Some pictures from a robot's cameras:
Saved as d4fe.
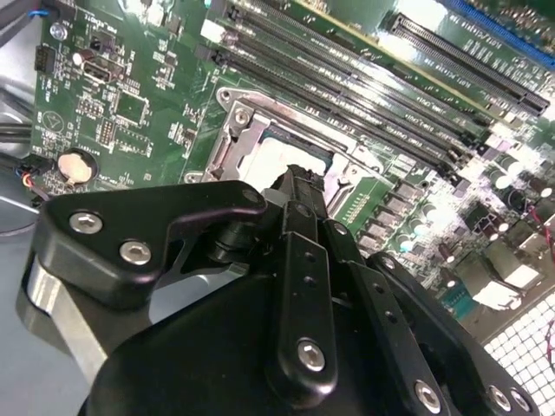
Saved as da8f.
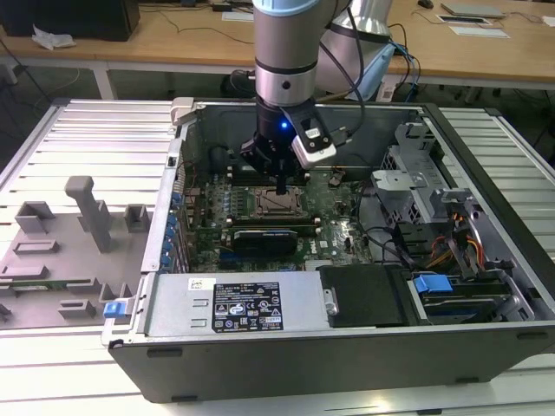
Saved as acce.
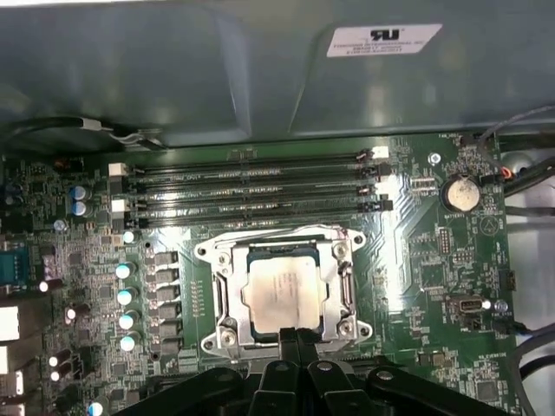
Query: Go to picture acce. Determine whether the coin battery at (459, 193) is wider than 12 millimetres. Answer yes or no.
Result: Yes
